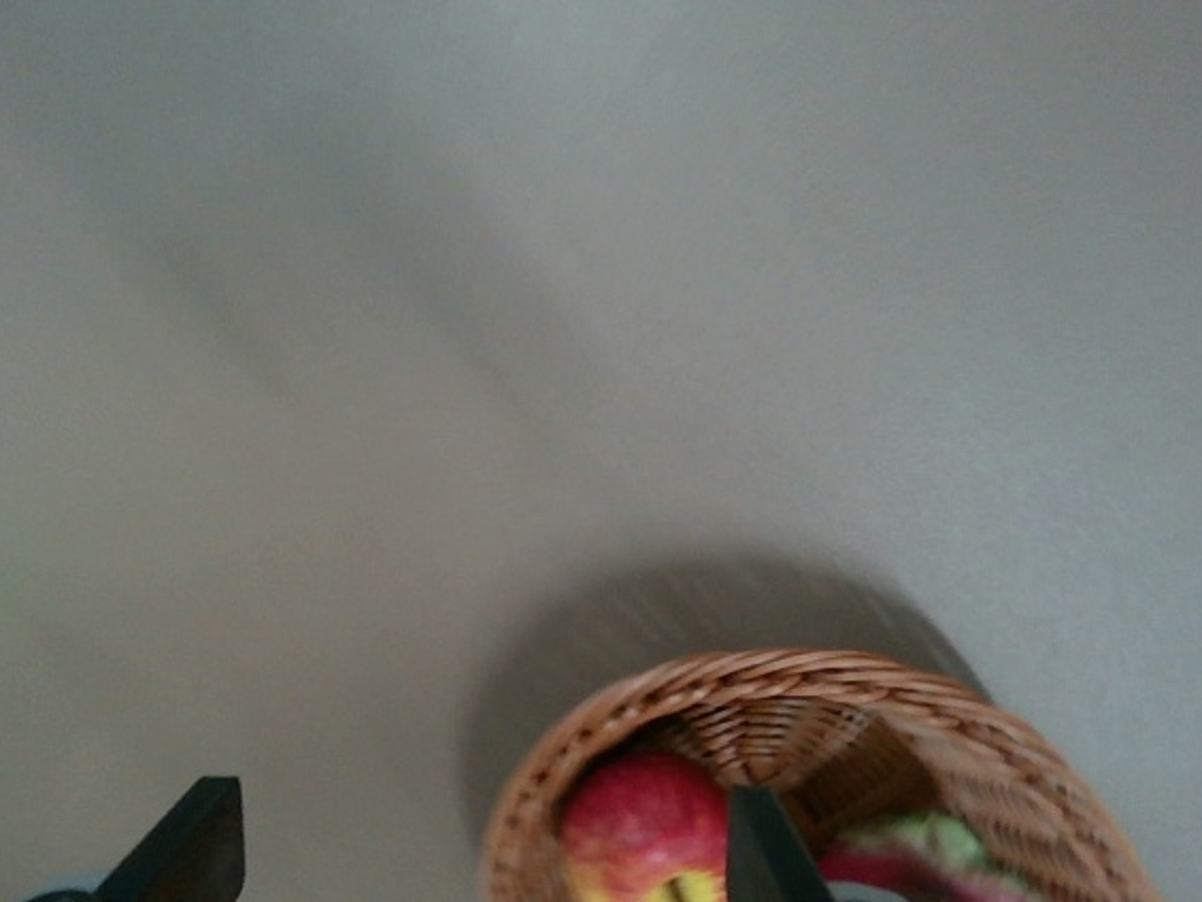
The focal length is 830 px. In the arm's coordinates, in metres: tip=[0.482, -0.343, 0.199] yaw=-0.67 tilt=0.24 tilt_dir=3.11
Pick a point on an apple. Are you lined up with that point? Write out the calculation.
Apple: pixel (649, 849)
Spot straight below the gripper: (604, 557)
Offset right in the picture ≈ 0.026 m
Offset up in the picture ≈ -0.084 m
Picture right, in the arm's axes = (cos(yaw), sin(yaw)) = (cos(-0.67), sin(-0.67)) = (0.784, -0.621)
Picture up, in the arm's axes = (-sin(yaw), cos(yaw)) = (0.621, 0.784)
Move = offset right * picture right + offset up * picture up = 0.026 * (0.784, -0.621) + (-0.084) * (0.621, 0.784) = (-0.032, -0.082) m
Goal = tip + move = (0.482, -0.343) + (-0.032, -0.082) = (0.450, -0.425) m
Length of the move = sqrt((-0.032)^2 + (-0.082)^2) = 0.088 m
Lined up (within 0.02 m)? 0.088 >= 0.02, so no
